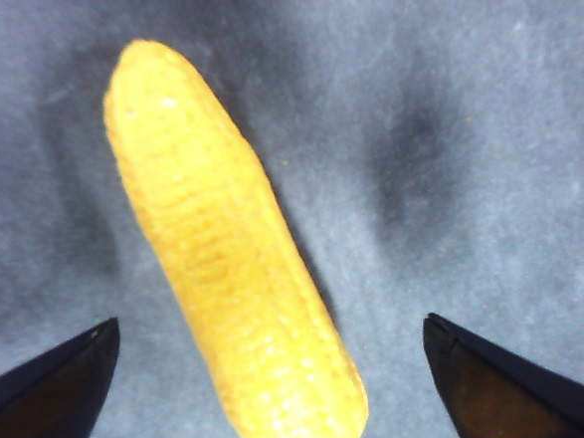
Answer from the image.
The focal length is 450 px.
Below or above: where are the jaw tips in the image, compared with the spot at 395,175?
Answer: below
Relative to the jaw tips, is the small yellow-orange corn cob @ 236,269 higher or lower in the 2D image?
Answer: higher
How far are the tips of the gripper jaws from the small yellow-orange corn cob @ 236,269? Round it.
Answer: approx. 2 centimetres
